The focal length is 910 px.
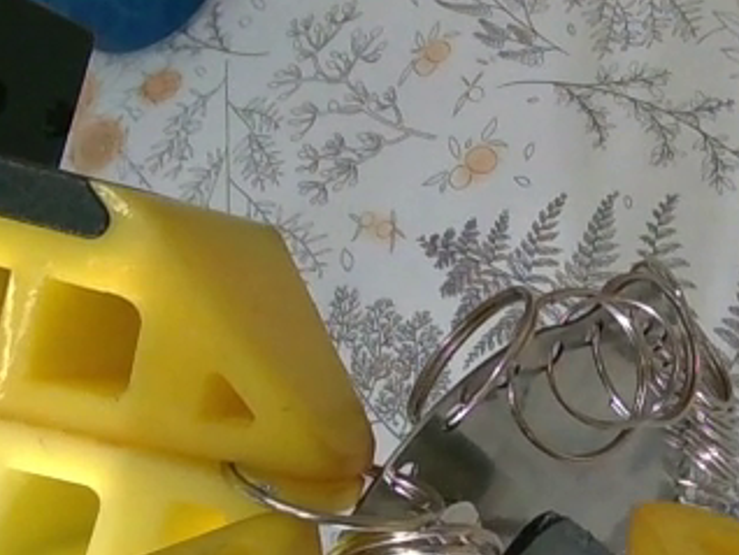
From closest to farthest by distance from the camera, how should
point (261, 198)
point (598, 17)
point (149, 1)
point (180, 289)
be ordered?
point (180, 289), point (598, 17), point (261, 198), point (149, 1)

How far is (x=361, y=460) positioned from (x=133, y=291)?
3.1cm

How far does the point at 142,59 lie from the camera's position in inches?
17.06

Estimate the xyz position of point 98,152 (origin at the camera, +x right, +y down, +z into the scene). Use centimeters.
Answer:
(-12.1, -5.7, 41.8)

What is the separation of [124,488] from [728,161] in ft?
0.807

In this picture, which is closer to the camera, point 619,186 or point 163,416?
point 163,416

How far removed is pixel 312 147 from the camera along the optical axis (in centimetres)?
36.6

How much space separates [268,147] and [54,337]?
0.934 ft

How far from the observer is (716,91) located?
0.984ft

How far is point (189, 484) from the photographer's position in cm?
9.7

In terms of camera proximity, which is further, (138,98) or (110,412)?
(138,98)

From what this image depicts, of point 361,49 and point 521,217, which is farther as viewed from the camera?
point 361,49

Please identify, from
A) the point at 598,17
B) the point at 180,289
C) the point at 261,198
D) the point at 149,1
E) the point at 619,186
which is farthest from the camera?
the point at 149,1

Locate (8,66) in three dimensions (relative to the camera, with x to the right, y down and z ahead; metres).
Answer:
(-0.056, -0.033, 0.144)

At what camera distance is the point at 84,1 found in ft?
1.310

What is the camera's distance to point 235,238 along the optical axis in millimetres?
106

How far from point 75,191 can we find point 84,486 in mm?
33

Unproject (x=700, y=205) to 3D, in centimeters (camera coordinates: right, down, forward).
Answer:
(10.8, -2.3, 28.6)

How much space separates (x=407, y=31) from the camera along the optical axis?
371 mm

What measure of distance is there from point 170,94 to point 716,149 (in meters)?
0.243

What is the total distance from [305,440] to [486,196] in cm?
23.4

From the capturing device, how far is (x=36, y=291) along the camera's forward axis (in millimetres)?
96

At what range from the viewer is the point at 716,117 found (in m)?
0.296
